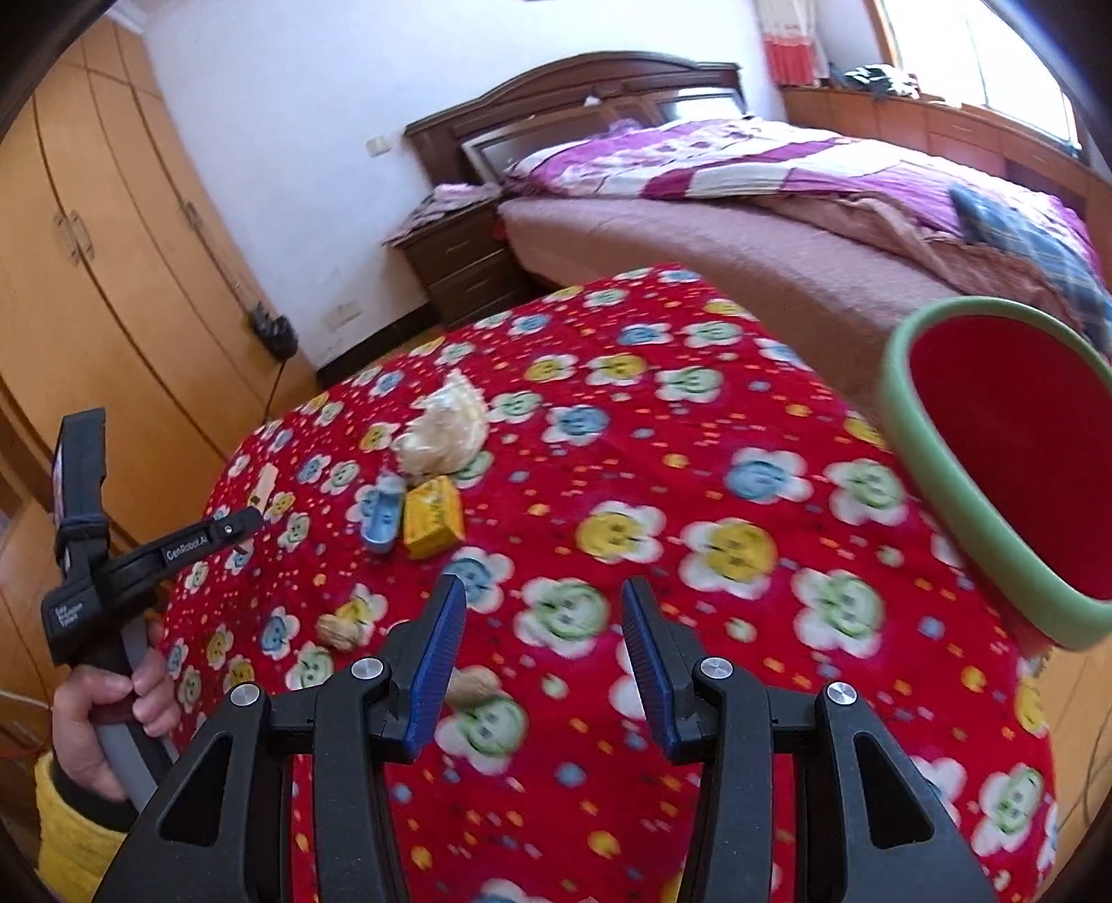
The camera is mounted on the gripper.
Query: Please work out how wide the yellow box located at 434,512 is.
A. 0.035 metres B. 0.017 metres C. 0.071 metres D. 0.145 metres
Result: A
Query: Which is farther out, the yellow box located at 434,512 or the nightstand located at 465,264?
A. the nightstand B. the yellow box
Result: A
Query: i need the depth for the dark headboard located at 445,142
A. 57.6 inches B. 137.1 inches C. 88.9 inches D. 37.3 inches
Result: A
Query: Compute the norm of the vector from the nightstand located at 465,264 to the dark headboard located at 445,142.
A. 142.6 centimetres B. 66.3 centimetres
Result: B
